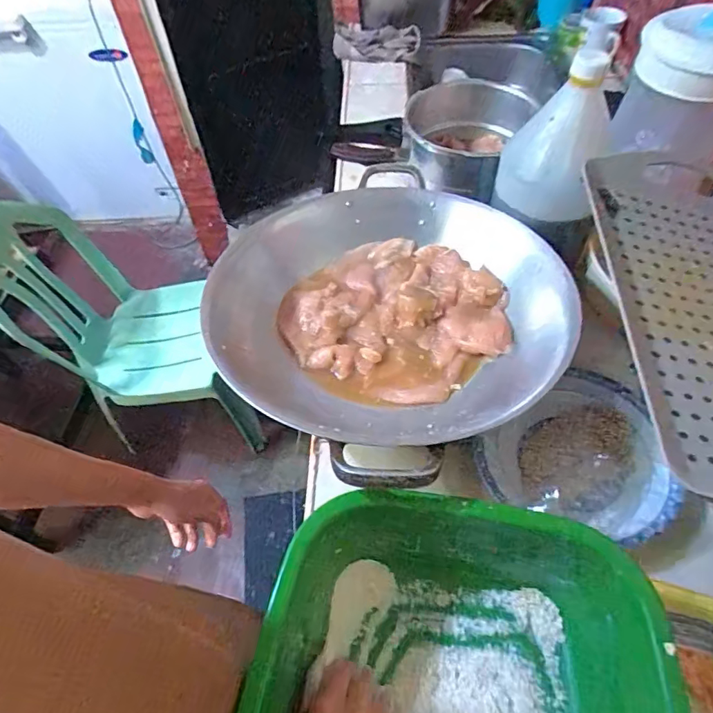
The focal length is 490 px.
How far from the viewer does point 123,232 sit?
6.793ft

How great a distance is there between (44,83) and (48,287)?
96.1 cm

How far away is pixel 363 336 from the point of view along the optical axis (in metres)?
0.660

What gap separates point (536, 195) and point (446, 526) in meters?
0.412

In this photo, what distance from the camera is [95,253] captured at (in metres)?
1.329

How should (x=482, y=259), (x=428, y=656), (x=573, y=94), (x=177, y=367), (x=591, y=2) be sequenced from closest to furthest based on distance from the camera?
1. (x=428, y=656)
2. (x=573, y=94)
3. (x=482, y=259)
4. (x=591, y=2)
5. (x=177, y=367)

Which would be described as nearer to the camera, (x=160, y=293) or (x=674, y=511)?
(x=674, y=511)

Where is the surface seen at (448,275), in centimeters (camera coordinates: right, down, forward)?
(13.1, -11.5, 69.5)

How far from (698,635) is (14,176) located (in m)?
2.450

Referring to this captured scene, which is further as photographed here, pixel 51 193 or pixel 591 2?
pixel 51 193

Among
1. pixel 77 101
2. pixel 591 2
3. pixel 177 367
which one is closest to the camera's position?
pixel 591 2

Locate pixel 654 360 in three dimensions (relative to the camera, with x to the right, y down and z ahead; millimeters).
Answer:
(288, 4, 473)

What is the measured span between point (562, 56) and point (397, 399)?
96.7 cm

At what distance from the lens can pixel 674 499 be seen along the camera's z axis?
51.5 cm

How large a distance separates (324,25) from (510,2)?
501mm

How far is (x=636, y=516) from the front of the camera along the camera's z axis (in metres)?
0.509

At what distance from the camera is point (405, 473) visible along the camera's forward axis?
0.410m

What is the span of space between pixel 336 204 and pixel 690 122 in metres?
0.489

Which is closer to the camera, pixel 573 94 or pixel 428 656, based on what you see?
pixel 428 656

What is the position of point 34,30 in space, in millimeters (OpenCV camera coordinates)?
(-1020, -1034, 1551)

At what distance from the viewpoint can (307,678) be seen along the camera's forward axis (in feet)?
1.379

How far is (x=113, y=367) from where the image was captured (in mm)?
1276

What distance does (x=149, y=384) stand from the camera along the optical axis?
4.047ft
